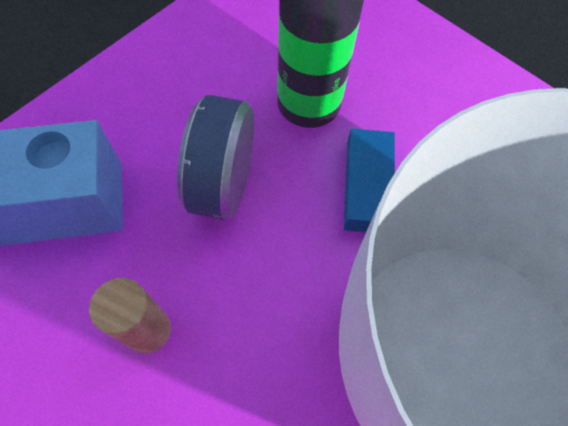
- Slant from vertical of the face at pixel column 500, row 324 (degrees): 90°
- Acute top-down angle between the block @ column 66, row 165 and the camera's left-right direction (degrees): 9°
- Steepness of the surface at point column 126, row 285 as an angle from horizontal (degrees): 0°
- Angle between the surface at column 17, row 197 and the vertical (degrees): 90°
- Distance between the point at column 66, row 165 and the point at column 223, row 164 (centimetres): 10.6 cm
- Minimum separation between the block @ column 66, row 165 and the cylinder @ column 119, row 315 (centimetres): 6.4 cm
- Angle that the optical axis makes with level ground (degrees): 66°
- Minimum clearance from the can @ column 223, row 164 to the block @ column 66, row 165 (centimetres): 5.0 cm
